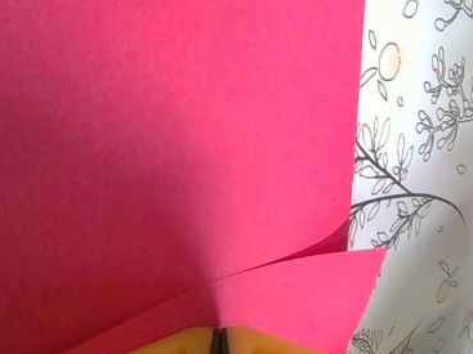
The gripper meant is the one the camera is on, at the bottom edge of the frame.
(1) I need to know whether the paper near [74, 67] is less than 1 inch from the hand's fingertips.
A: Yes
B: No
Solution: B: No
